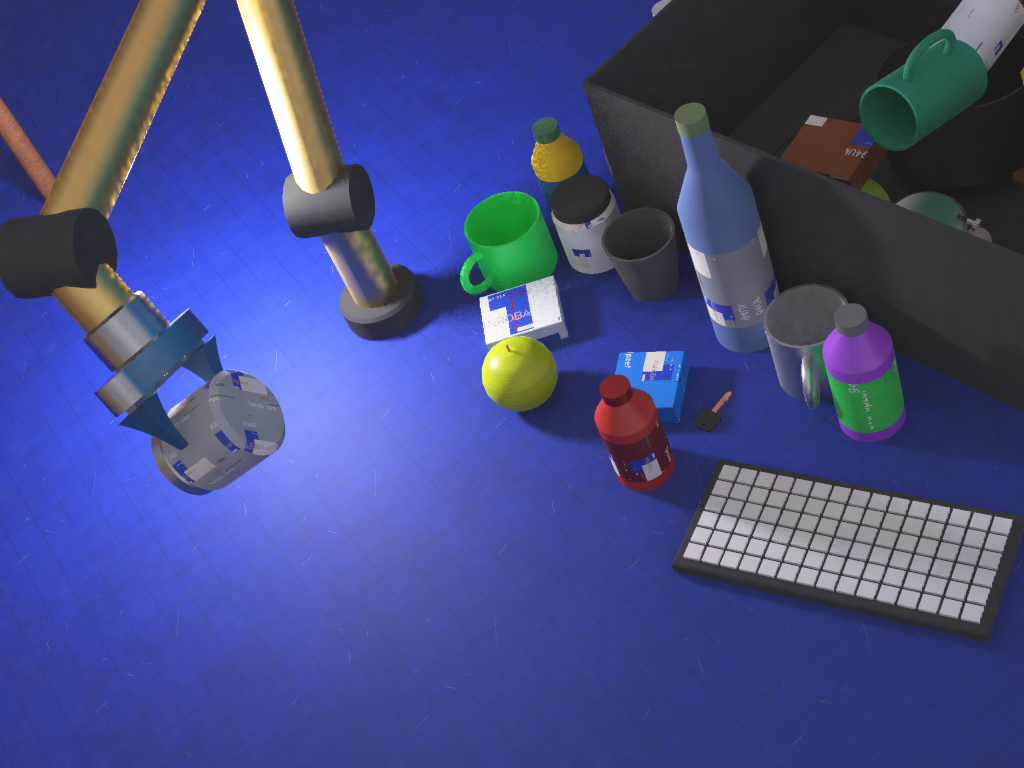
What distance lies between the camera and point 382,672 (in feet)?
5.29

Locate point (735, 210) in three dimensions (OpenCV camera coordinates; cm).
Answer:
(21.6, -16.8, 159.6)

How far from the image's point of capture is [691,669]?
59.49 inches

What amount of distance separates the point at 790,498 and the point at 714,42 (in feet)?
1.89

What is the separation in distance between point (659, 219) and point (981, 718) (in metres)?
0.66

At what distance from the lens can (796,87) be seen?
6.486ft

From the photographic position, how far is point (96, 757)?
1648mm

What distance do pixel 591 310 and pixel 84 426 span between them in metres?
0.62

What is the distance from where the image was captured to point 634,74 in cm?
179.7

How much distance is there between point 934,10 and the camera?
6.216ft

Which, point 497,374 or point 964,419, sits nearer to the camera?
point 964,419

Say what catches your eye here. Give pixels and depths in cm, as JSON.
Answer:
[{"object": "mug", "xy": [515, 256], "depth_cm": 185.4}, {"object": "box", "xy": [524, 313], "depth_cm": 183.3}]

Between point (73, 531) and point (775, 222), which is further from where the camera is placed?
point (73, 531)

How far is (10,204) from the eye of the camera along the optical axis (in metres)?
2.31

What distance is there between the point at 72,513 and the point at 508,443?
51.9 centimetres

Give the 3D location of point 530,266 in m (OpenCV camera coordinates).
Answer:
(0.021, -0.133, 1.871)

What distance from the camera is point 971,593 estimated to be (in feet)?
4.78
